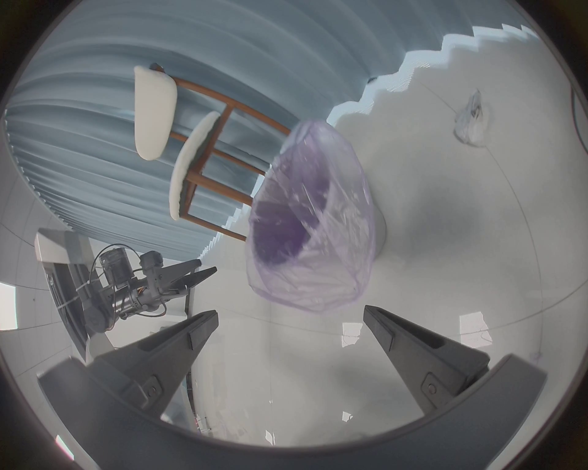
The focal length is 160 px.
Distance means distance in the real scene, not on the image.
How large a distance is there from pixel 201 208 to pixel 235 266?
0.539m

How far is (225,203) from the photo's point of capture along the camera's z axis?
1.066 m

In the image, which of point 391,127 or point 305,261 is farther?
point 391,127

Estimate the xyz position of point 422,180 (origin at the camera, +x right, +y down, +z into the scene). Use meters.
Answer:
(0.291, -0.124, 0.286)

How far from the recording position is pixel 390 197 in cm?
34.8

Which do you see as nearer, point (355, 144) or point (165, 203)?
point (355, 144)

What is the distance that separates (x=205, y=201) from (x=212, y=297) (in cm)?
103.8

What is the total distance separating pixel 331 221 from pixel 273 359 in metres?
0.645

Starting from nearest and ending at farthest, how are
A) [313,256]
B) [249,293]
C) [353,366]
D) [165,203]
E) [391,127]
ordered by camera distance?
[313,256] → [353,366] → [391,127] → [249,293] → [165,203]

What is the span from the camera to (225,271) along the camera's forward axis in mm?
1277

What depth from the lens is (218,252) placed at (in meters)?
1.632

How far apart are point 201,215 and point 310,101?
45.94 inches

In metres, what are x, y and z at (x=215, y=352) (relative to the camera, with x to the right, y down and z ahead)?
(-0.713, 1.073, 1.159)

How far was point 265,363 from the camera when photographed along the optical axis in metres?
0.574

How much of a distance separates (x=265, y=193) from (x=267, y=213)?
0.146ft

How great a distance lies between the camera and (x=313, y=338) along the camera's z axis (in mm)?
425

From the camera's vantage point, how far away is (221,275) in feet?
4.407

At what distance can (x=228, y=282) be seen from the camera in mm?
1150

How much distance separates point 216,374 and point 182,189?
1.653m

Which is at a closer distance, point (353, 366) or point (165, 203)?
point (353, 366)

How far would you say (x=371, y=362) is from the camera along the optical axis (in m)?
0.278

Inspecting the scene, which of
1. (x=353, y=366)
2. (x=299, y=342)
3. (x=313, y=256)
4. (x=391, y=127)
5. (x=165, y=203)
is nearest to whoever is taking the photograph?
(x=313, y=256)

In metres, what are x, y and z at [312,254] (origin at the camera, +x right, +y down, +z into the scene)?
(0.023, 0.024, 0.192)
